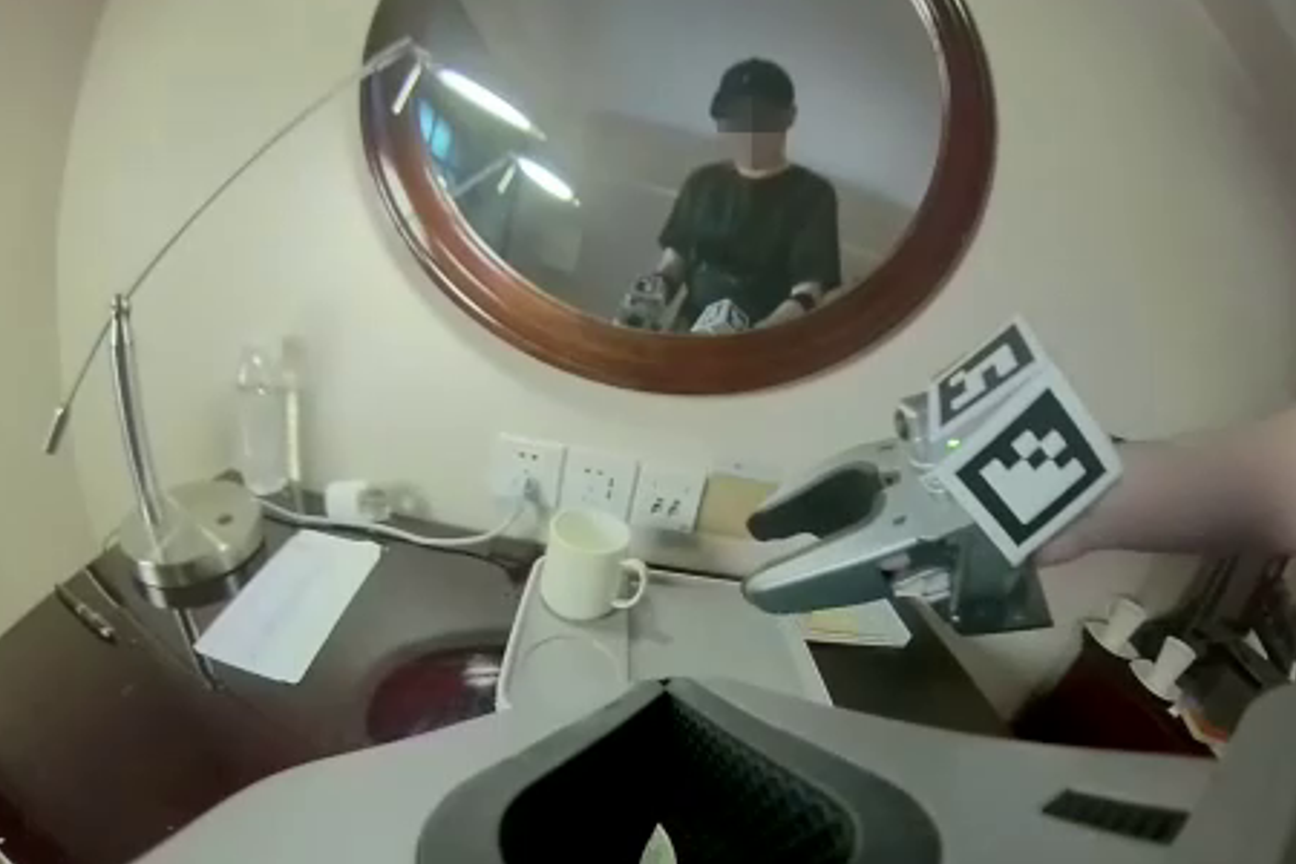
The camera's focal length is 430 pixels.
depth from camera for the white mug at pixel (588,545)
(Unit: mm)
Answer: 446
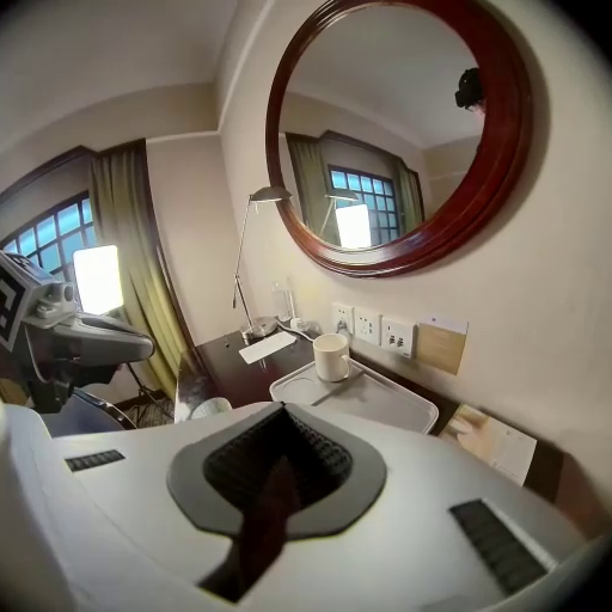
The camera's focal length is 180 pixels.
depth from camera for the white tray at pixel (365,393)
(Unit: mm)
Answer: 355
